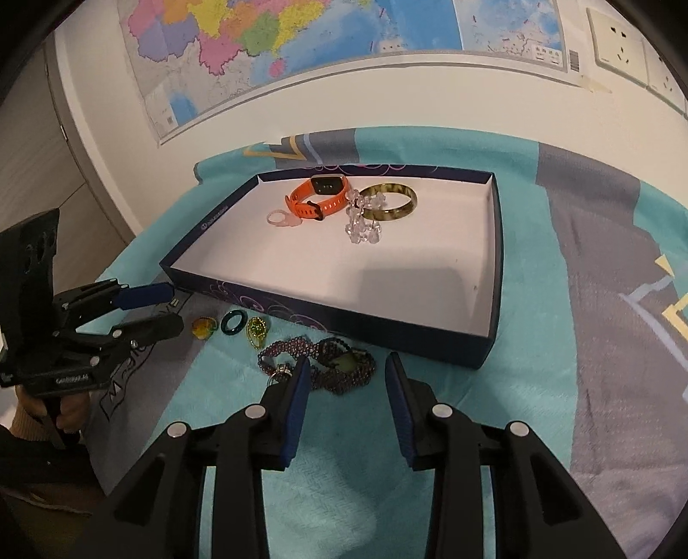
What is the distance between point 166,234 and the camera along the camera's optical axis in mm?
357

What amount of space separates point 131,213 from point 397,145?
56.08 inches

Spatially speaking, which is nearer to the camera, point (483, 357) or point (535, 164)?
point (483, 357)

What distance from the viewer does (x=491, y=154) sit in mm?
258

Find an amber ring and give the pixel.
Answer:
(203, 327)

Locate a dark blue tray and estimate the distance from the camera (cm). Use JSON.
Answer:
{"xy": [344, 319], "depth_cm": 14.2}

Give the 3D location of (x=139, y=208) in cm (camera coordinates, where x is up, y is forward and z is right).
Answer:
(42.8, 92.8, -98.7)

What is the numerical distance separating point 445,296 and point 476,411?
78 millimetres

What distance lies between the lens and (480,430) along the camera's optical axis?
2.72 inches

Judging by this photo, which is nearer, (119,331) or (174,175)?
(119,331)

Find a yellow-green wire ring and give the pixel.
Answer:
(257,331)

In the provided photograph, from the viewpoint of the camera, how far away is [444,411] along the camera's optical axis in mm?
75

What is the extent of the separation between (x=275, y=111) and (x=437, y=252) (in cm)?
38.3

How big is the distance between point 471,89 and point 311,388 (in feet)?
1.194

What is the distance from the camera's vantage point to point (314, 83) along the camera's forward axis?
0.981 feet

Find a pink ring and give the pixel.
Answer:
[282, 218]

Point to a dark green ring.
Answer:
(234,323)

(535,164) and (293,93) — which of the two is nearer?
(535,164)

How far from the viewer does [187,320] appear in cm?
20.8

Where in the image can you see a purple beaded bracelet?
(292,351)

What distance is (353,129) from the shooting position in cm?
33.1

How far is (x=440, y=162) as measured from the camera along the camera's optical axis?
0.301 meters

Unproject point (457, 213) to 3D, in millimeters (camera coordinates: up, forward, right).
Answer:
(78, 218, 103)
